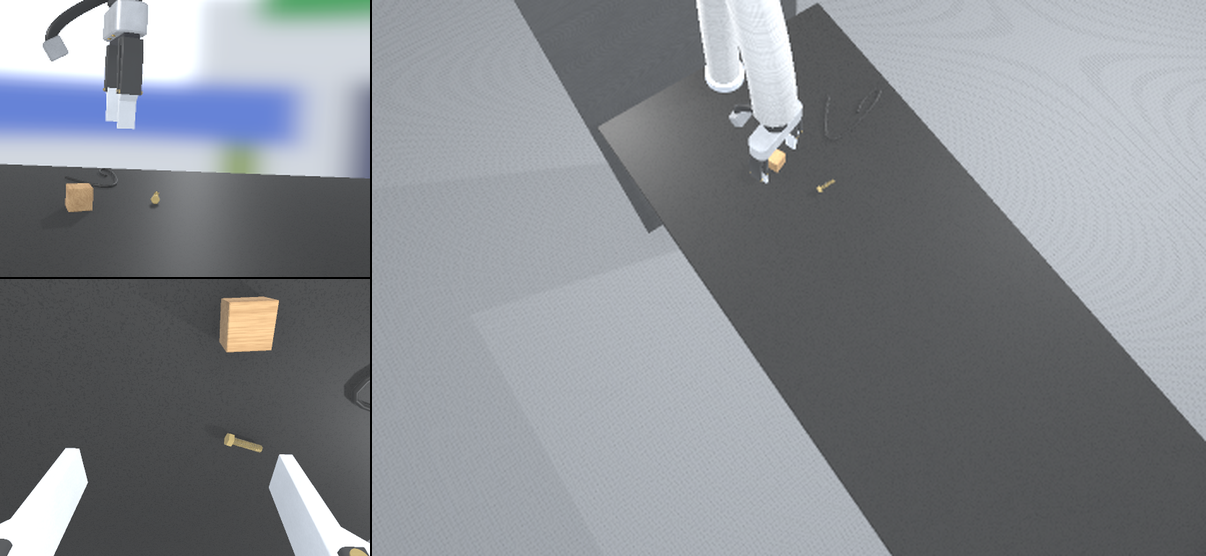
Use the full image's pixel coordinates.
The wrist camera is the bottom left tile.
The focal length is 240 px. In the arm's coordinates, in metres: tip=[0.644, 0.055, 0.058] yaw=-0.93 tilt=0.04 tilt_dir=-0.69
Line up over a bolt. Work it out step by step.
Bolt: at (241, 443)
Going straight down, the gripper lands at: (176, 371)
Gap right in the picture ~ 0.069 m
Gap up in the picture ~ -0.074 m
Picture right, in the arm's axes = (cos(yaw), sin(yaw)) = (cos(-0.93), sin(-0.93)) = (0.598, -0.802)
Picture up, in the arm's axes = (-sin(yaw), cos(yaw)) = (0.802, 0.598)
Move = gap right * picture right + gap up * picture up = 0.069 * (0.598, -0.802) + (-0.074) * (0.802, 0.598) = (-0.018, -0.100) m
Goal = tip + move = (0.644, 0.055) + (-0.018, -0.100) = (0.626, -0.045) m
Length of the move = sqrt((-0.018)**2 + (-0.100)**2) = 0.102 m
Lined up before moving (within 0.02 m)? 0.102 >= 0.02, so no
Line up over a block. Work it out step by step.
Block: at (248, 324)
Going straight down, the gripper lands at: (176, 371)
Gap right in the picture ~ 0.048 m
Gap up in the picture ~ 0.046 m
Picture right, in the arm's axes = (cos(yaw), sin(yaw)) = (cos(-0.93), sin(-0.93)) = (0.598, -0.802)
Picture up, in the arm's axes = (-sin(yaw), cos(yaw)) = (0.802, 0.598)
Move = gap right * picture right + gap up * picture up = 0.048 * (0.598, -0.802) + 0.046 * (0.802, 0.598) = (0.066, -0.011) m
Goal = tip + move = (0.644, 0.055) + (0.066, -0.011) = (0.710, 0.044) m
Length of the move = sqrt(0.066**2 + (-0.011)**2) = 0.067 m
Lined up before moving (within 0.02 m)? 0.067 >= 0.02, so no
